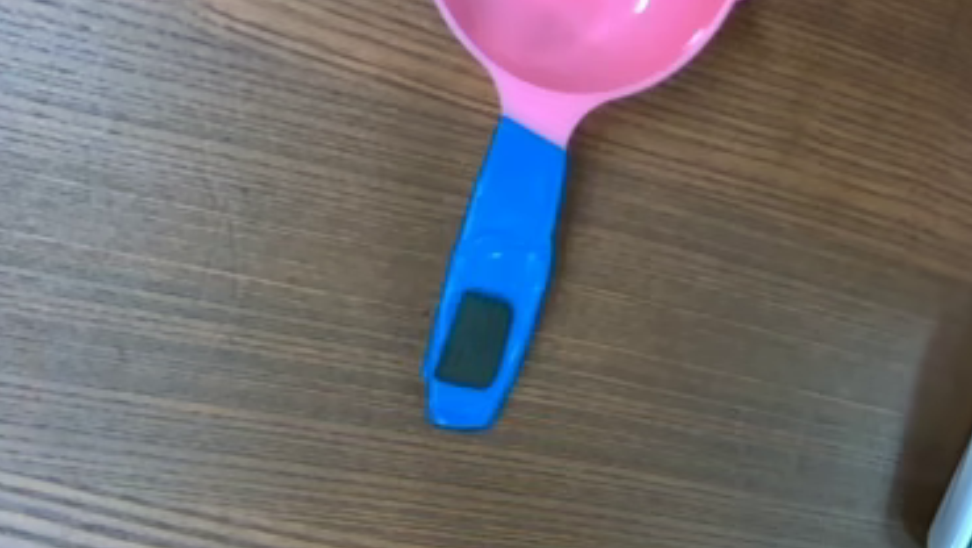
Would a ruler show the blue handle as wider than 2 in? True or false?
False.
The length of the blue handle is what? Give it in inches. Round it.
The length of the blue handle is about 3 in.
